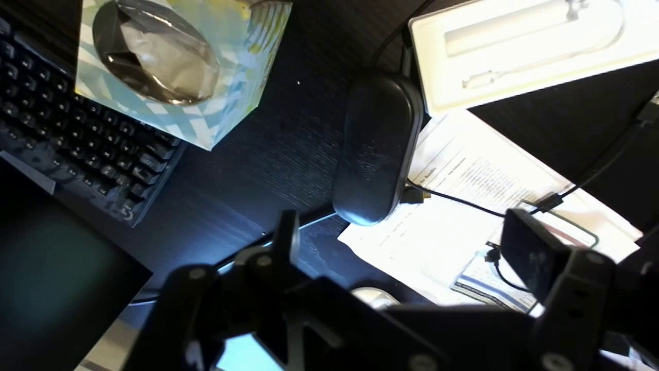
viewer distance to the black case near (x=379, y=149) (inches): 14.9
lens-to-papers near (x=437, y=237) distance (inches): 18.7
point (x=228, y=116) z-depth (inches): 12.0
distance between the black case near (x=379, y=149) and the papers near (x=437, y=237) (inches): 6.5
depth of point (x=39, y=147) (inches): 16.7
point (x=170, y=139) z distance from camera (inches): 16.5
point (x=316, y=331) depth from viewpoint (inches): 3.4
